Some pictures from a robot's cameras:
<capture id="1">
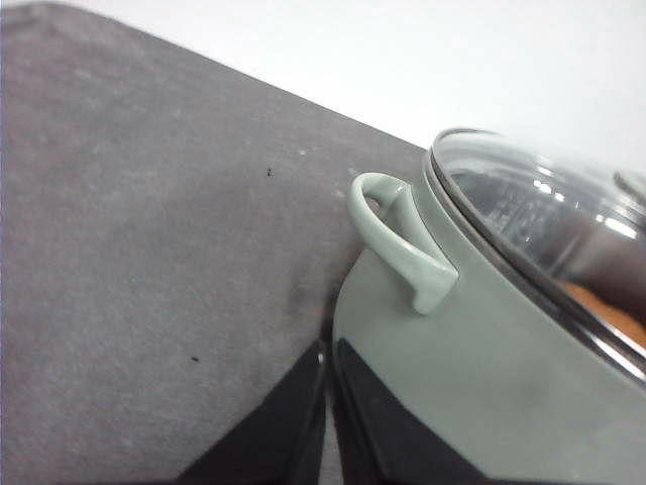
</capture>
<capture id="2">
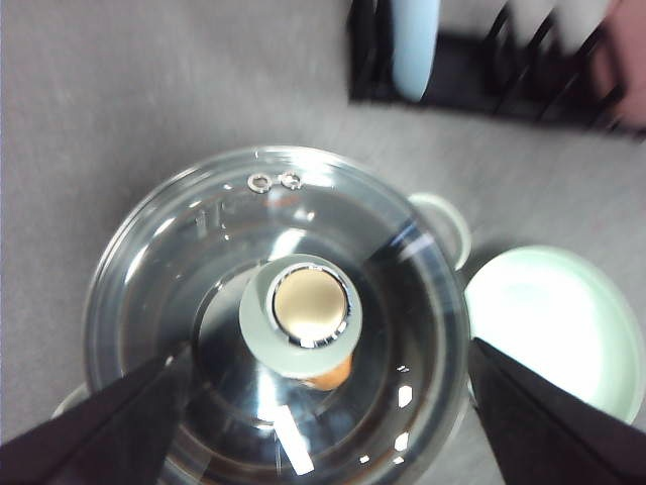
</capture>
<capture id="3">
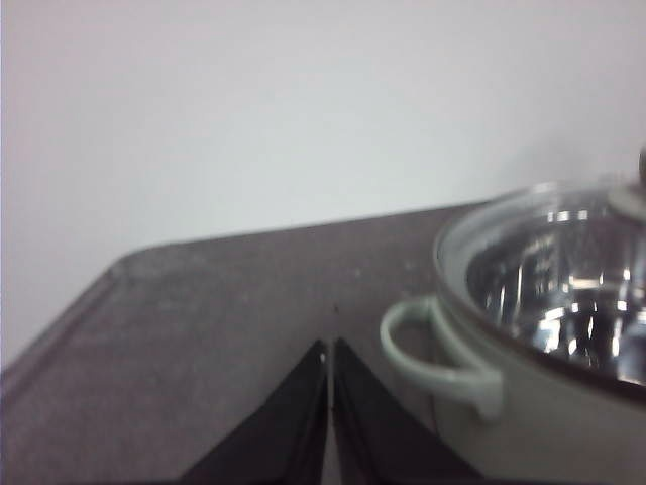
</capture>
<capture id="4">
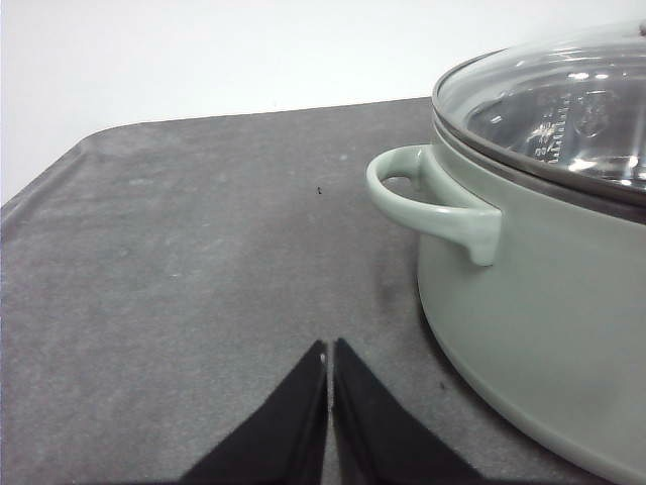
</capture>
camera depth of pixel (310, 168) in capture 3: 73.9 cm.
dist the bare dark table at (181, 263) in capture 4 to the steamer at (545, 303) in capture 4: 30.0 cm.
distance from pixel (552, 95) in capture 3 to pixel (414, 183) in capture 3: 24.5 cm.
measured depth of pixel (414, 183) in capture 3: 75.5 cm.
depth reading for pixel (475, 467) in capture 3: 23.7 cm.
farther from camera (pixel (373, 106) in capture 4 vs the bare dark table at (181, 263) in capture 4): Pixel (373, 106) in capture 4.
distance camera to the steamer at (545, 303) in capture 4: 16.9 cm.
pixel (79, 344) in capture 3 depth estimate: 51.3 cm.
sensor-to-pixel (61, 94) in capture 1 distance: 42.6 cm.
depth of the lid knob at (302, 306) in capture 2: 24.0 cm.
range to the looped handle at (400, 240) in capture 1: 18.2 cm.
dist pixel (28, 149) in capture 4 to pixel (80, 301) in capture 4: 52.2 cm.
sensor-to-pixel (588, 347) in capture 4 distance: 16.2 cm.
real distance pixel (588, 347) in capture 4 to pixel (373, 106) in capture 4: 60.8 cm.
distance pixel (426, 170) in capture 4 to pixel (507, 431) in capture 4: 13.8 cm.
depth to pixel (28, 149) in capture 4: 73.6 cm.
